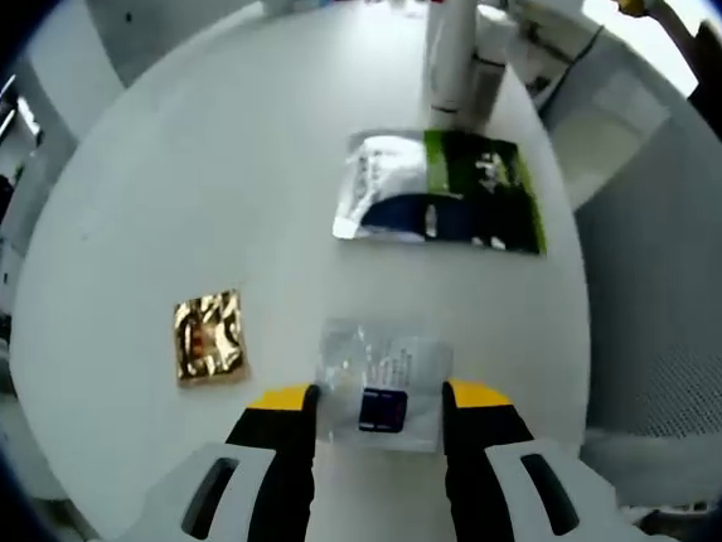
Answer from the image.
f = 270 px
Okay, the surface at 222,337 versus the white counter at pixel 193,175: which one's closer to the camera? The surface at 222,337 is nearer the lens.
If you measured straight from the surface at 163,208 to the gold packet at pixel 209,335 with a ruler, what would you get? ~15.2 cm
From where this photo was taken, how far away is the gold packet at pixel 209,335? Close to 16.0 cm.
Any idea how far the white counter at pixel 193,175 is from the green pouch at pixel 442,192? 23.8 cm
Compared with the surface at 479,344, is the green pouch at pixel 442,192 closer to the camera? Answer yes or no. no
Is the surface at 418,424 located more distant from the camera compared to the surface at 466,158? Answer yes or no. no
